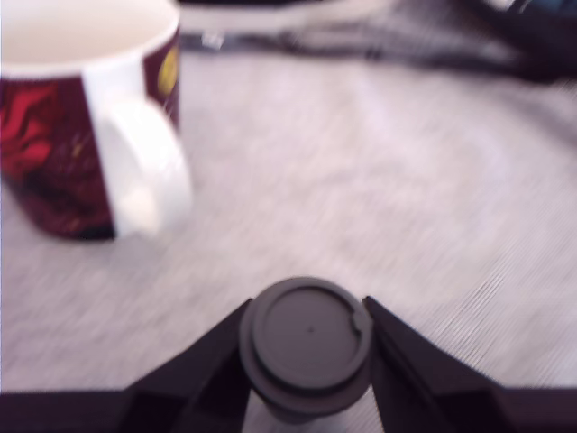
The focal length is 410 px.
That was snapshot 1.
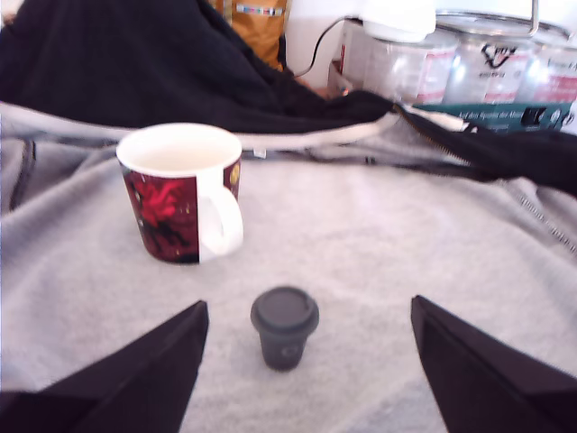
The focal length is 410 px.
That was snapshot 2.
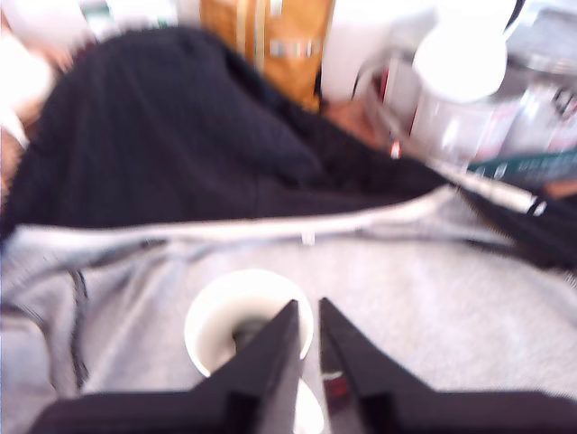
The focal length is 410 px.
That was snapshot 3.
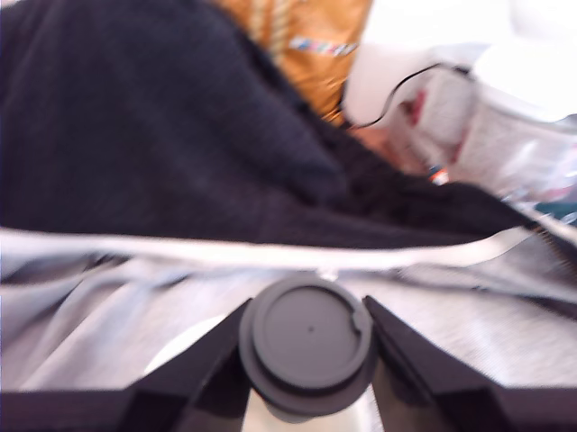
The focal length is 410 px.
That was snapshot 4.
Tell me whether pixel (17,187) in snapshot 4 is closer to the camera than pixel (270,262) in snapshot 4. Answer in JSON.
{"value": true}
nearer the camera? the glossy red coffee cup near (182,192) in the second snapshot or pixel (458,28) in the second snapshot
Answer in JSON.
{"value": "glossy red coffee cup near (182,192) in the second snapshot"}
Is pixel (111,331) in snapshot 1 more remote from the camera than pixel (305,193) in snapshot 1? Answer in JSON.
{"value": false}
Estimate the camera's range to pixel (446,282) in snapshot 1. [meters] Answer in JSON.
{"value_m": 0.179}
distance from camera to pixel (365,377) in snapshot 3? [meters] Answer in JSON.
{"value_m": 0.083}
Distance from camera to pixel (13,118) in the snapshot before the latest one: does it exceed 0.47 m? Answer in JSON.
{"value": false}
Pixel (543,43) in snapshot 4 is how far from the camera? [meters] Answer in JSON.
{"value_m": 0.295}
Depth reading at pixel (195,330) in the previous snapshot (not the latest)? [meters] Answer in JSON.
{"value_m": 0.255}
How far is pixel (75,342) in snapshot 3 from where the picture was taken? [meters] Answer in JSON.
{"value_m": 0.311}
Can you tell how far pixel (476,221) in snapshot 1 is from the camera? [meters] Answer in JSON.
{"value_m": 0.206}
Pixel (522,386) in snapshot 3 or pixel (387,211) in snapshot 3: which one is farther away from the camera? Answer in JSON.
{"value": "pixel (387,211) in snapshot 3"}
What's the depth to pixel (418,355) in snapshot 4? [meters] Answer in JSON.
{"value_m": 0.091}
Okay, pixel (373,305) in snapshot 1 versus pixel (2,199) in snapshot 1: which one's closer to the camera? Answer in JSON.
{"value": "pixel (373,305) in snapshot 1"}
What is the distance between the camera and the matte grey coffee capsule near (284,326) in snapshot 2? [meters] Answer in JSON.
{"value_m": 0.213}
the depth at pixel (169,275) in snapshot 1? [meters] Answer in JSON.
{"value_m": 0.169}
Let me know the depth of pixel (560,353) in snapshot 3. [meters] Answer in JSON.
{"value_m": 0.338}
